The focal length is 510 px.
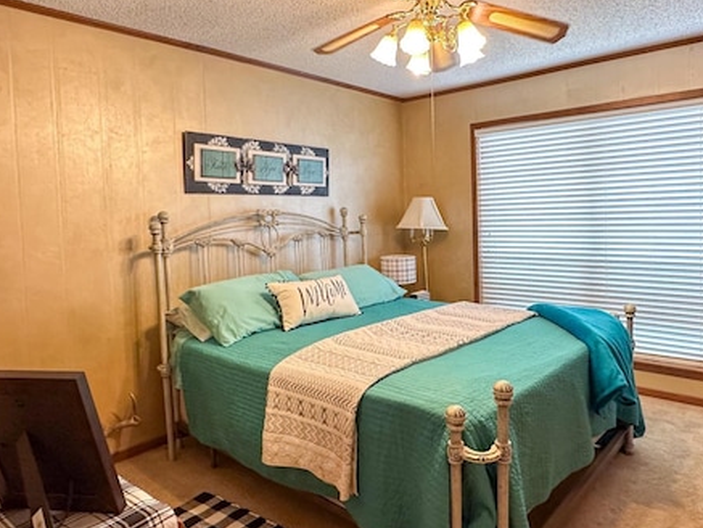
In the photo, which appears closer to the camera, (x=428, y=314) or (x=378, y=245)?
(x=428, y=314)

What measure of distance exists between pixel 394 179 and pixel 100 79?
2.66m

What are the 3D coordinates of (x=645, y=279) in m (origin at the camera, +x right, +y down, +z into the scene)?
(2.15, 0.11, 3.54)

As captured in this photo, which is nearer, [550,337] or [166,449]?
[550,337]

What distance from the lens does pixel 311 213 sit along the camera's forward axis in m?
4.11

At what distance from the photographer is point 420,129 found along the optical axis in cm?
476

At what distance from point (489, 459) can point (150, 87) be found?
9.32 ft

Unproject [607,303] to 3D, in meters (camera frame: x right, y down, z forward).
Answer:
(1.97, 0.30, 3.75)

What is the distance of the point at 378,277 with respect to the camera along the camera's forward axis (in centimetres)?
385

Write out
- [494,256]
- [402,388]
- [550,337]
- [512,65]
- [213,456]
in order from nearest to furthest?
[402,388], [550,337], [213,456], [512,65], [494,256]

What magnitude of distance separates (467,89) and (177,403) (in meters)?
3.37

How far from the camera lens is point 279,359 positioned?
2450 mm

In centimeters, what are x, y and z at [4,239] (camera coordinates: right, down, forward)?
(-173, -13, 268)

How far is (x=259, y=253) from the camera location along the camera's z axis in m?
3.77

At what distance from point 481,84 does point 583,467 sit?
125 inches

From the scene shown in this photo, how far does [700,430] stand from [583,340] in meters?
1.31

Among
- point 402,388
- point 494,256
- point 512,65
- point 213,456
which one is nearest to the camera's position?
point 402,388

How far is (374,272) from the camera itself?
12.7ft

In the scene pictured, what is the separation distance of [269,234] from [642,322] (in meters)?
2.83

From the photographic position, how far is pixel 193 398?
287 centimetres

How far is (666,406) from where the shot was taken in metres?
3.40

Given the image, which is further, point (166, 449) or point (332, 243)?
point (332, 243)

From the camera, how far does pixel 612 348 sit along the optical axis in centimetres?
246
